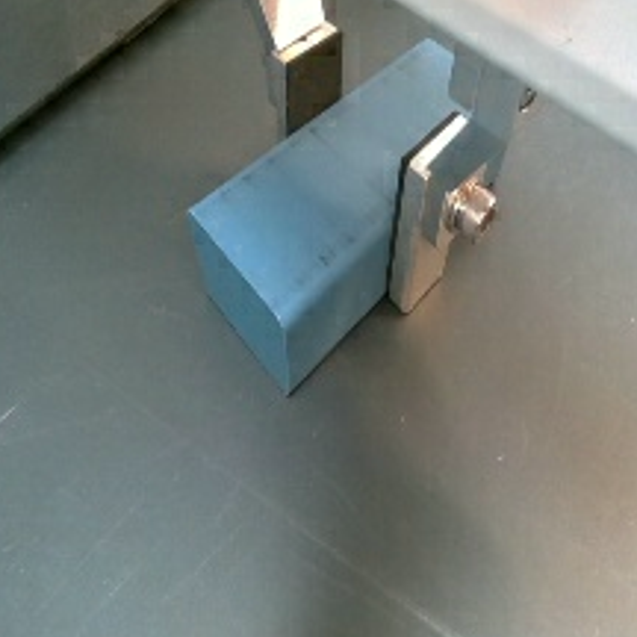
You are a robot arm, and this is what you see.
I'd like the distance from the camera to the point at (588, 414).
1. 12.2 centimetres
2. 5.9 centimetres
1.
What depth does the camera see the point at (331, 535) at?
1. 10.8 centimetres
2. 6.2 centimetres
1.
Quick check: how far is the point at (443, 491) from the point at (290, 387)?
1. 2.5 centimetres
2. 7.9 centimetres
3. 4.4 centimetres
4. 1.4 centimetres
3.
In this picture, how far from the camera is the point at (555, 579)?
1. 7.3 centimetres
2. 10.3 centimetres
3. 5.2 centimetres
2.
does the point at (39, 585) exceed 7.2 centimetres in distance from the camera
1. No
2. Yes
2.
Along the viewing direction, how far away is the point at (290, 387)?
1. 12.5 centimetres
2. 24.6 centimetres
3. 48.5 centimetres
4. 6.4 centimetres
1.
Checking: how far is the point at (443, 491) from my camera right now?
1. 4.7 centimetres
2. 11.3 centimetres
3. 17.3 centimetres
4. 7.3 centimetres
2.
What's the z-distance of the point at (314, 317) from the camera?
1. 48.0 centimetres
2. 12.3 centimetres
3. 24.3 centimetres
2.
